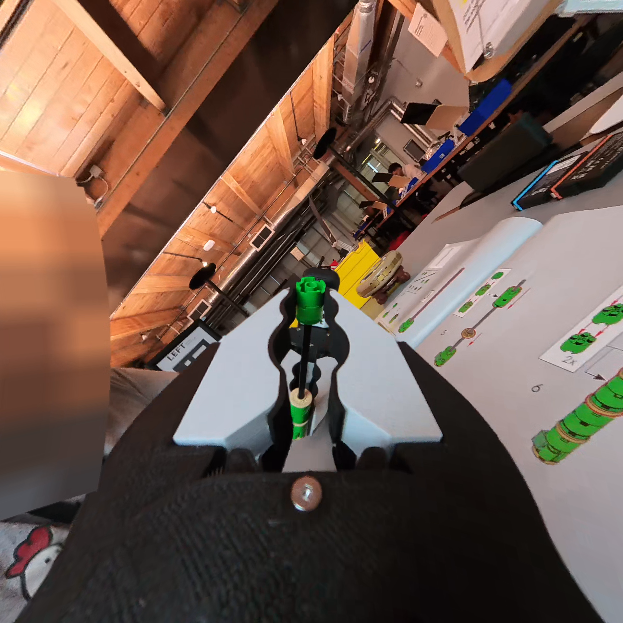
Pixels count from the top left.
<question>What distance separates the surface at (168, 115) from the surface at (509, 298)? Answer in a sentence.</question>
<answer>Measured point to point, the surface at (168, 115) and the surface at (509, 298) are 368.8cm apart.</answer>
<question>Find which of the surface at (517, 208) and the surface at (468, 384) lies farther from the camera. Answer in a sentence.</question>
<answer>Of the pair the surface at (517, 208) and the surface at (468, 384), the one farther out is the surface at (517, 208).</answer>
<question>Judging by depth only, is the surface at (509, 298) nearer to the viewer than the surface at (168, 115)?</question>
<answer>Yes.</answer>
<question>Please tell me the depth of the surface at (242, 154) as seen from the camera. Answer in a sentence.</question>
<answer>Along the camera's viewing axis, the surface at (242, 154) is 487.7cm out.</answer>
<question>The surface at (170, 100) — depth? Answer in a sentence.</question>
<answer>Seen from the camera, the surface at (170, 100) lies at a depth of 274.9cm.</answer>
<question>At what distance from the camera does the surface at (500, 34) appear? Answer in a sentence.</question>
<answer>In this image, the depth of the surface at (500, 34) is roughly 24.3cm.</answer>
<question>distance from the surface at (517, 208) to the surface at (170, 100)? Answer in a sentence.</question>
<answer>The surface at (517, 208) and the surface at (170, 100) sit about 366.2cm from each other.</answer>
